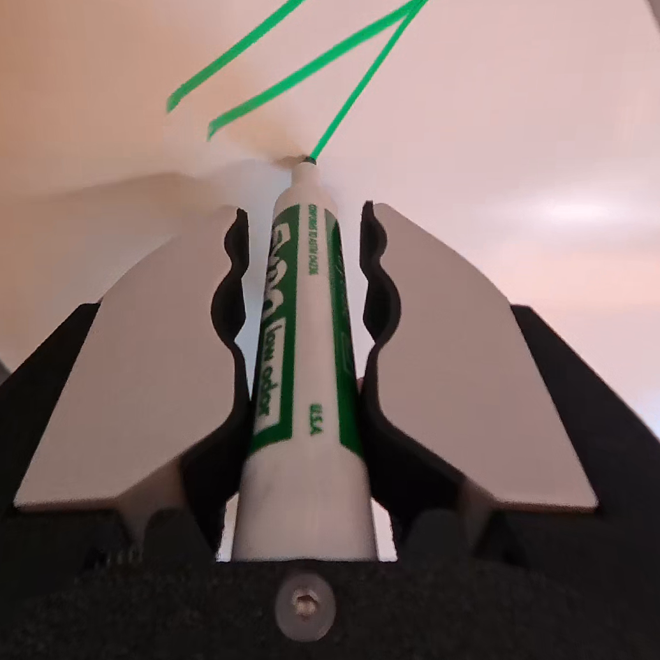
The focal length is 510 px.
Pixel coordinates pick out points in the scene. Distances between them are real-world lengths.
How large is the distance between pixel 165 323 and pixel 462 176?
0.108 m

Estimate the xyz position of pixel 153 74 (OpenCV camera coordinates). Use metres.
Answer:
(-0.053, -0.077, 0.140)

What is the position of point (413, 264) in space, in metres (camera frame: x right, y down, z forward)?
(0.017, -0.014, 0.104)

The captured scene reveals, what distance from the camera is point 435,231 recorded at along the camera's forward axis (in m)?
0.163

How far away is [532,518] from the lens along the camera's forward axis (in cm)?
6.7

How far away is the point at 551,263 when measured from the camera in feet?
0.555

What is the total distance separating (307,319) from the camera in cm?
8.9

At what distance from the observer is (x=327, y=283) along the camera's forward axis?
0.321 feet

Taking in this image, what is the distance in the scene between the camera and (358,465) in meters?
0.073

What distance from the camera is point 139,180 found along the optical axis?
0.151 meters

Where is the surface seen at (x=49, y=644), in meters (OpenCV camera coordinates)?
(-0.026, 0.028, 0.051)

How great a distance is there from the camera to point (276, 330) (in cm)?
8.9

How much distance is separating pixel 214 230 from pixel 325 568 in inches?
3.02

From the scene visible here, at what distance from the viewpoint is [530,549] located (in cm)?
6.4
